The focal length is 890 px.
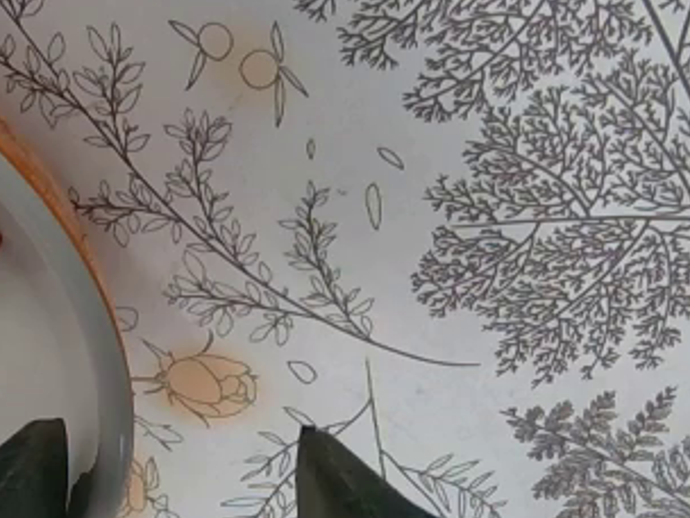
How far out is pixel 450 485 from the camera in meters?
0.202

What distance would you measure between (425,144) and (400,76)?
13mm

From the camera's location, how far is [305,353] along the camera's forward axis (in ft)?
0.604

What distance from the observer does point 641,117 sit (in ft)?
0.545

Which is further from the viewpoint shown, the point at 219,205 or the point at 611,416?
the point at 611,416

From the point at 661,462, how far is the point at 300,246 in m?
0.093

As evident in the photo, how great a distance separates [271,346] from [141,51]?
0.211 ft

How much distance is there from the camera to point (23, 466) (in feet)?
0.375

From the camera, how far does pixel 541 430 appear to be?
7.71 inches

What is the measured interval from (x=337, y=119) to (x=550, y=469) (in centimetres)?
9.3

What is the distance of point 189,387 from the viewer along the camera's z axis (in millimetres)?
186

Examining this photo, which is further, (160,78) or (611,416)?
(611,416)

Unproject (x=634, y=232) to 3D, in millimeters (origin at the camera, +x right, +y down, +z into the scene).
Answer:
(52, -4, 176)

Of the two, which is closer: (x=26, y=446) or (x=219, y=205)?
(x=26, y=446)

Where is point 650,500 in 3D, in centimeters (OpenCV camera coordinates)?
(6.7, 5.4, 20.6)

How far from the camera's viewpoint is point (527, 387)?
19.1 centimetres

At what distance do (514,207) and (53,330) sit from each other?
89 mm

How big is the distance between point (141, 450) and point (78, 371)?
37 millimetres

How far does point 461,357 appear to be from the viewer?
187mm

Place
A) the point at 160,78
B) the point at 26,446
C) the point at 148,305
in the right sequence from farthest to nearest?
1. the point at 148,305
2. the point at 160,78
3. the point at 26,446

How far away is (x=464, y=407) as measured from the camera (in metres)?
0.192

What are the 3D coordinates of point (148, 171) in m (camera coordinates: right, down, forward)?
(-0.036, -0.016, 0.164)

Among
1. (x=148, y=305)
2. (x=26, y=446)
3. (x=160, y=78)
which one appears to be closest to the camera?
(x=26, y=446)
